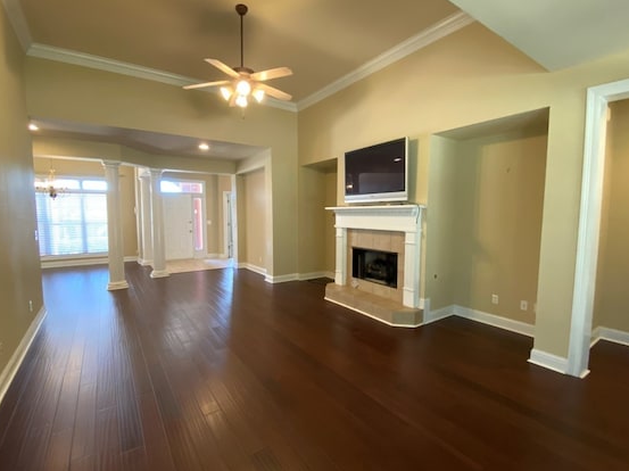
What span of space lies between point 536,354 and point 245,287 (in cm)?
433

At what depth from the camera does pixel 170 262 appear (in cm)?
815

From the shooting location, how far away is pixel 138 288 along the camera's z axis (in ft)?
17.6

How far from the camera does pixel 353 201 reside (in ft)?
14.8

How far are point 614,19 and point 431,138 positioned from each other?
1.74 metres

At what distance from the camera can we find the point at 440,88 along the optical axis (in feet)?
11.4

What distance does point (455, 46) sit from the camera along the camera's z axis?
3.32m

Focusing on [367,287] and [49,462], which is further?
[367,287]

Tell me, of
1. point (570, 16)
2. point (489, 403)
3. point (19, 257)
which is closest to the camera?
point (570, 16)

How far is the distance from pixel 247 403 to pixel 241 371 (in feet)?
1.49

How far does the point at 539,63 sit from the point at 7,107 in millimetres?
4753

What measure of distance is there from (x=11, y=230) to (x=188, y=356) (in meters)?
2.01

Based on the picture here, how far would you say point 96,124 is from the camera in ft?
12.6

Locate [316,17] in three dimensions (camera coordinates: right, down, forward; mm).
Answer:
(13, -2324, 3146)

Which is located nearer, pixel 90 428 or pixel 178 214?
pixel 90 428

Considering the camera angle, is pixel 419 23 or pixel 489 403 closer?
pixel 489 403

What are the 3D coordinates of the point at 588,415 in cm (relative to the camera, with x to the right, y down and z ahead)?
(187, 124, 212)

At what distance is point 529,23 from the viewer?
1918 mm

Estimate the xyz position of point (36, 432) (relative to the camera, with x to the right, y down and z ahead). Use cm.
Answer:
(-177, 125, 176)

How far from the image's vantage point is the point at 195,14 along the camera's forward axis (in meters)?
2.99

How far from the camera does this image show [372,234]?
441 cm

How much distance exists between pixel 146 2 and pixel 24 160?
87.7 inches

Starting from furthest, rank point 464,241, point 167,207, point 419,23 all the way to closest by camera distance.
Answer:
point 167,207 > point 464,241 > point 419,23
